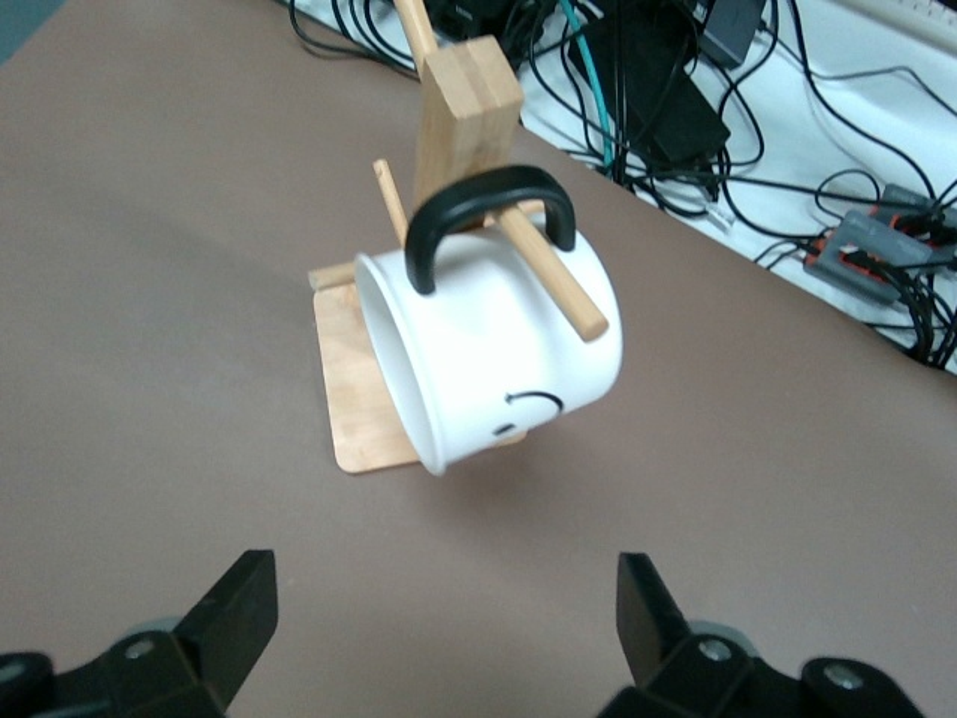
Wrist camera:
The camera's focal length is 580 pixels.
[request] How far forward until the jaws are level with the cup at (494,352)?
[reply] approx. 5 cm
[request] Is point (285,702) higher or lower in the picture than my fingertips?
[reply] lower
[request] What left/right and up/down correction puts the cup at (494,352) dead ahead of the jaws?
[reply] right 1 cm, then up 6 cm
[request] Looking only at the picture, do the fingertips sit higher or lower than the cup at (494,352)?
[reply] lower
